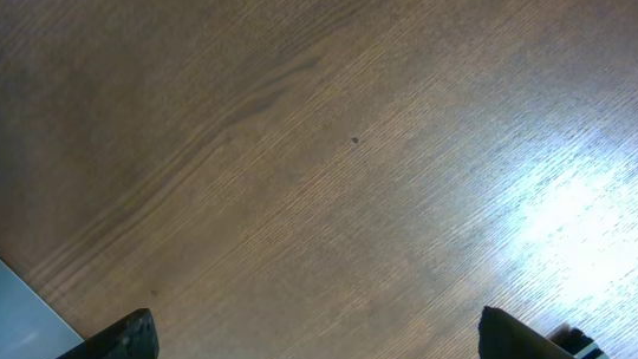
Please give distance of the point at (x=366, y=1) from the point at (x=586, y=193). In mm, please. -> 239 millimeters or so.
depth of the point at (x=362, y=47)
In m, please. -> 0.314 meters or so.
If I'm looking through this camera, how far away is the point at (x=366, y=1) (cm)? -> Estimated at 31.1 centimeters.
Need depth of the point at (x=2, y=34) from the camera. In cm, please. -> 32.1 centimeters.
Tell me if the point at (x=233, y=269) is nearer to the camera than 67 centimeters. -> Yes.
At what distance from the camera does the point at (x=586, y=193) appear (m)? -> The depth is 0.319 meters.
